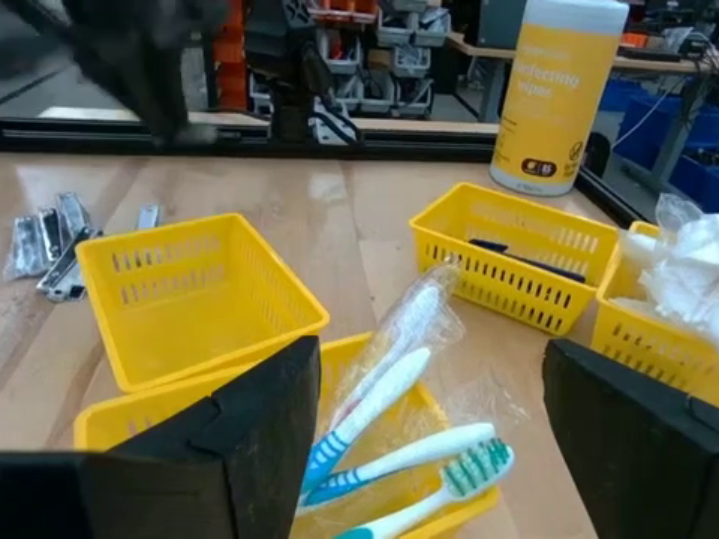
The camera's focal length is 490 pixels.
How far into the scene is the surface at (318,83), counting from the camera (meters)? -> It's roughly 0.590 m from the lens.
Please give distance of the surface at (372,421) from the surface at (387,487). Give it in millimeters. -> It comes to 29 mm.
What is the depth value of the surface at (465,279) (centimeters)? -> I'd estimate 38.8 cm.
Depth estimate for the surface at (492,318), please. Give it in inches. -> 15.2 in from the camera.
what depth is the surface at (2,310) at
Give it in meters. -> 0.358 m from the camera.
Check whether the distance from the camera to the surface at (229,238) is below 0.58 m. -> Yes
